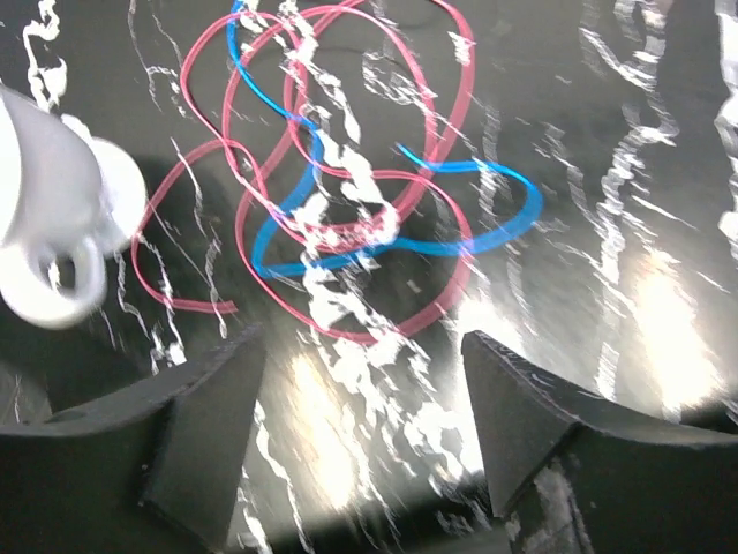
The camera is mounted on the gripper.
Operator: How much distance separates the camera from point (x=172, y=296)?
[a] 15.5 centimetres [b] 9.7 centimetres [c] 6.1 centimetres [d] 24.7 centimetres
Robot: d
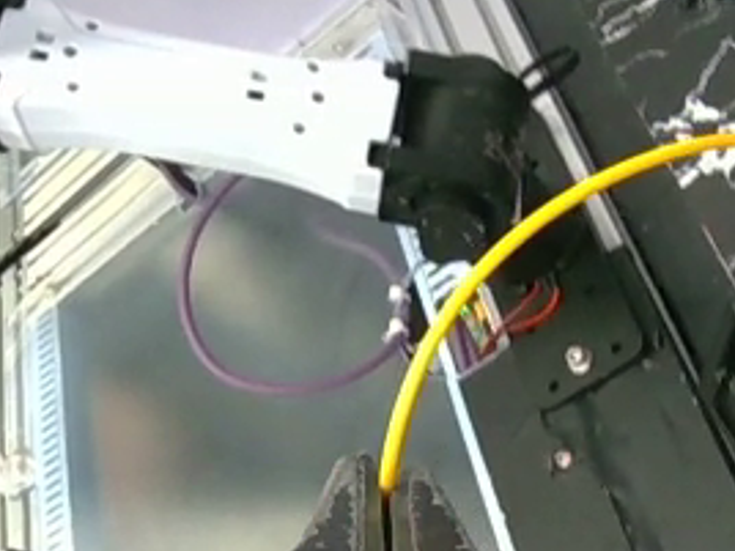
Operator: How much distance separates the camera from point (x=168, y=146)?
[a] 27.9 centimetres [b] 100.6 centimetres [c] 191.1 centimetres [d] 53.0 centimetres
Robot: d
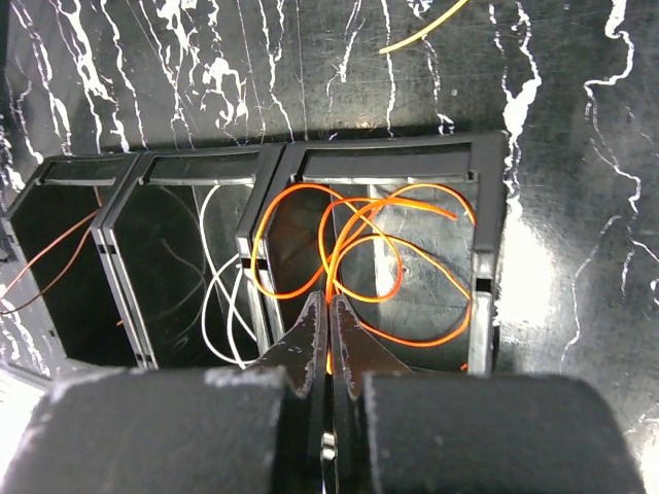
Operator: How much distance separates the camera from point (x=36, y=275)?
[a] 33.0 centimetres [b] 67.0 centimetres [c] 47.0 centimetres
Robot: a
